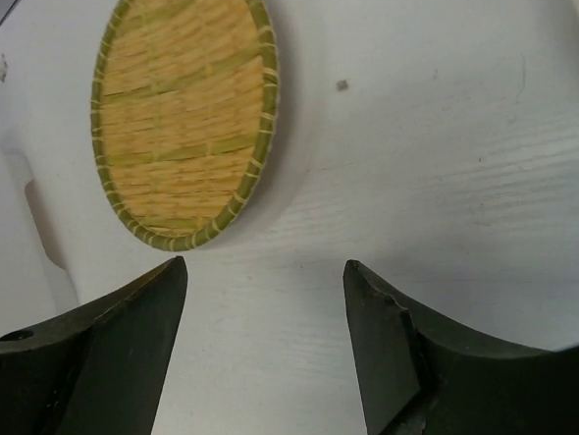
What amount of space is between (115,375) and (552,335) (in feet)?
0.479

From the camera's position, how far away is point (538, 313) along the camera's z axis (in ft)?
0.465

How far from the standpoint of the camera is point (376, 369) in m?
0.103

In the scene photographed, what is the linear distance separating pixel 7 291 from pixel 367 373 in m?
0.336

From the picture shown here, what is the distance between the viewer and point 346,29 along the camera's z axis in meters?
0.184

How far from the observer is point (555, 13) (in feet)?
0.447

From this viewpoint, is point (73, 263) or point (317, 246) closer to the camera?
point (317, 246)

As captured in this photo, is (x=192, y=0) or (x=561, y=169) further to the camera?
(x=192, y=0)

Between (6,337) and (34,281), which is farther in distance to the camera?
(34,281)

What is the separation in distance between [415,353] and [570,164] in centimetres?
10.4

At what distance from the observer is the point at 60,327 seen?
3.07 inches

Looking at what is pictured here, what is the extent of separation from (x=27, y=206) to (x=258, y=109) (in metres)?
0.317

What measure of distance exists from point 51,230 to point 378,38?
371 millimetres

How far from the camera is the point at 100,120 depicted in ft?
0.939

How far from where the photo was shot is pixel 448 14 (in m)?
0.157

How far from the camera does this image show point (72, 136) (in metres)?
0.355

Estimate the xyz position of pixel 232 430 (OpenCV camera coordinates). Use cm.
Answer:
(-3.7, 13.7, 24.1)

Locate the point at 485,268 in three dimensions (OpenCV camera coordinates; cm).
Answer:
(7.7, 2.0, 15.2)

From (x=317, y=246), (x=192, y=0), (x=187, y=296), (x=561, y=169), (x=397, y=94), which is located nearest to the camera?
(x=561, y=169)

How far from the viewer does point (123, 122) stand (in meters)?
0.276

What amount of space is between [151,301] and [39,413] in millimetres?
48

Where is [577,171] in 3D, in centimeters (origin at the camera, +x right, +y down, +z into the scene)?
(9.9, -1.6, 13.4)

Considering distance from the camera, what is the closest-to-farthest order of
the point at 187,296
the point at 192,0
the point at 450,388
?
the point at 450,388, the point at 192,0, the point at 187,296
